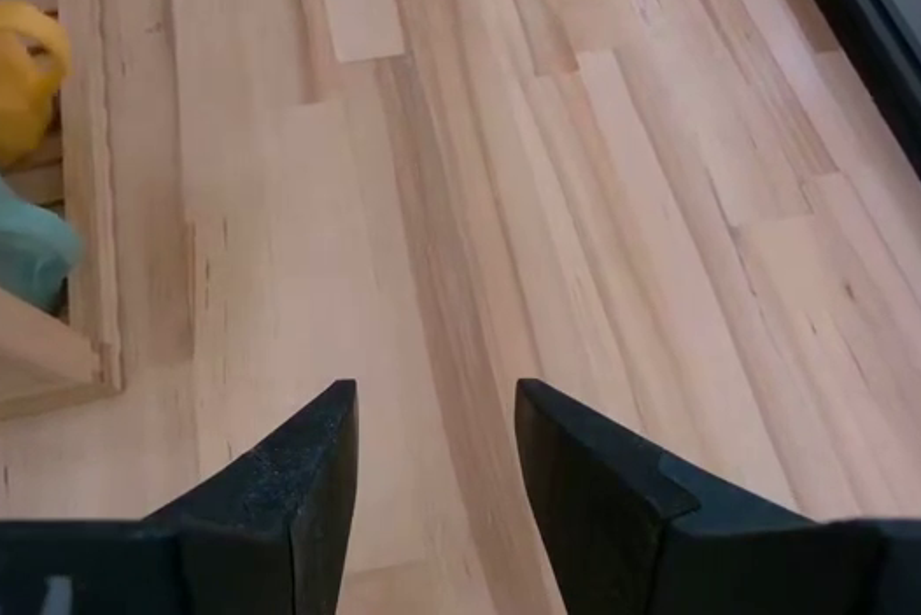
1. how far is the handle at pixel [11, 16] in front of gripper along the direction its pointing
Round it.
16 centimetres.
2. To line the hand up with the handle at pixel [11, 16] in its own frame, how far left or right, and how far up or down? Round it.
You'd move 17 centimetres left and 9 centimetres up.
